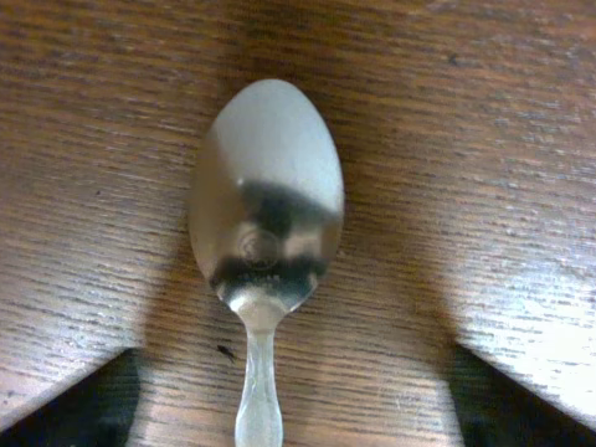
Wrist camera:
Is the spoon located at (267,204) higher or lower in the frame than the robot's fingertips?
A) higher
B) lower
A)
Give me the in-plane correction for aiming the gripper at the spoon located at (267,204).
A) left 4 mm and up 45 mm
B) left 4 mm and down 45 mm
A)
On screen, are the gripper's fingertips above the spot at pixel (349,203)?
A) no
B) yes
A)
